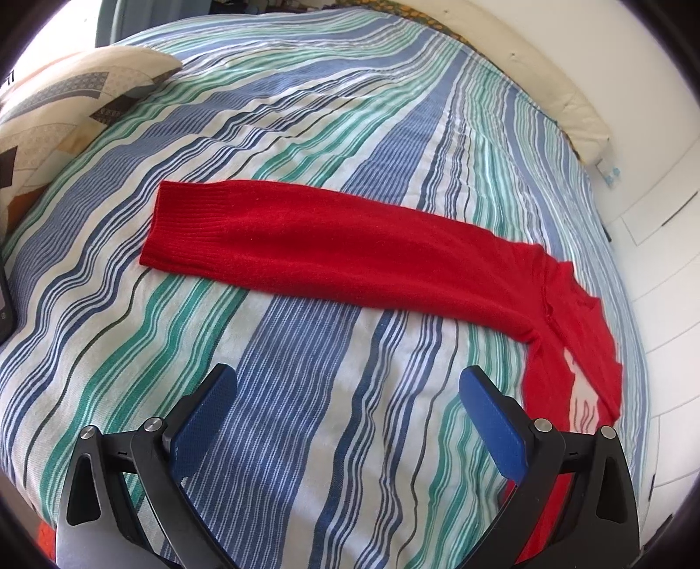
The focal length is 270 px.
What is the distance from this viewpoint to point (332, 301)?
6.44 inches

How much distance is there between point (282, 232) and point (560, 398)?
1.037 feet

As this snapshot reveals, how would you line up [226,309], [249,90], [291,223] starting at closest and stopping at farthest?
[226,309]
[291,223]
[249,90]

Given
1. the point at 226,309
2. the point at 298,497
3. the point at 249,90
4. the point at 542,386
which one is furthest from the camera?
the point at 249,90

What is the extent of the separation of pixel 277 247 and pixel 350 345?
0.073 meters

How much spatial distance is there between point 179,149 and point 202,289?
132 mm

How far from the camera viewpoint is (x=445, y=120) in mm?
425

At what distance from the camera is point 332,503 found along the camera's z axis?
0.346ft

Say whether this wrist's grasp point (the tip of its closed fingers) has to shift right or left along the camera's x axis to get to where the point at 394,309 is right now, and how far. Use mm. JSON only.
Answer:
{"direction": "right", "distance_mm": 32}

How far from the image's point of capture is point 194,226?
5.70 inches

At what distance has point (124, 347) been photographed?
0.337ft

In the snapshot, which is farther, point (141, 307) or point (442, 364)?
point (442, 364)

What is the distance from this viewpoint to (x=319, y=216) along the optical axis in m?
0.177

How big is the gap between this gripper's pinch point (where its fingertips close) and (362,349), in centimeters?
2.8

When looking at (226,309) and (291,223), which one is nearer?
(226,309)

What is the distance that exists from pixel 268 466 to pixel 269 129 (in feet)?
0.888

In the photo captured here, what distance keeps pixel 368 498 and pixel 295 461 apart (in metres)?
0.047

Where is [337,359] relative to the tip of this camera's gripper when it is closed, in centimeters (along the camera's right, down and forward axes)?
(-0.5, 0.5, 1.8)

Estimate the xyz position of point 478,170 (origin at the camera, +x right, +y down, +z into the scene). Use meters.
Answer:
(0.209, -0.189, 0.363)

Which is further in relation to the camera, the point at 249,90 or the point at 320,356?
the point at 249,90

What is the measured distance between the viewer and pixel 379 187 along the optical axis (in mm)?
233

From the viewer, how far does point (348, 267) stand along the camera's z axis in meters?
0.172

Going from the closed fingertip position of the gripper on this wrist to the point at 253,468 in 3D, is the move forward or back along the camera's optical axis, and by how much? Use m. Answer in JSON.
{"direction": "back", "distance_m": 0.027}

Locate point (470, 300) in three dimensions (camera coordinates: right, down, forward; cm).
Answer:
(9.6, 0.9, 19.5)

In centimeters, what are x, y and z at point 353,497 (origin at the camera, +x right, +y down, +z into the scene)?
(0.4, 11.0, 11.2)

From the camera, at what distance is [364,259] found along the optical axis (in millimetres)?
180

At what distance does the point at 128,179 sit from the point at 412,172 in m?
0.270
